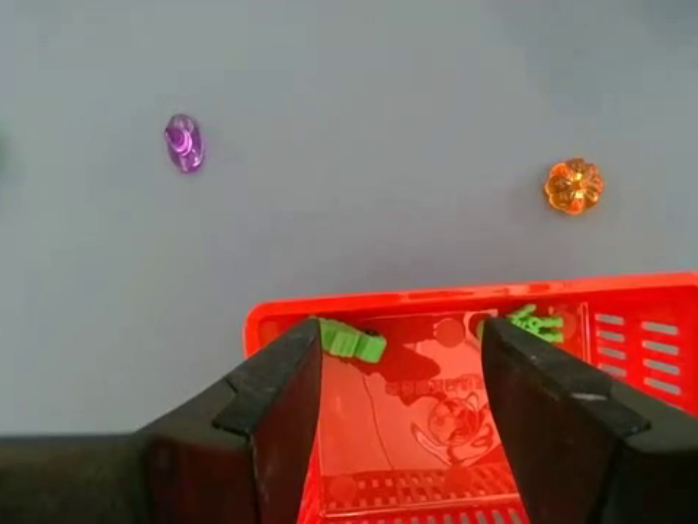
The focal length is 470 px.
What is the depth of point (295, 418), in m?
0.074
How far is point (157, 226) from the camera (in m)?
0.202
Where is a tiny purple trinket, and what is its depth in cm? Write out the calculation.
Pixel: (183, 137)
Edge pixels: (175, 115), (193, 172)
Size in pixels = sqrt((193 - 175)**2 + (172 - 115)**2) = 60 px
Real size ~ 2.5 cm
Distance from the camera = focal length * real size / size in pixels = 470 * 2.5 / 60 = 19.6 cm
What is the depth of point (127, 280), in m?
0.202
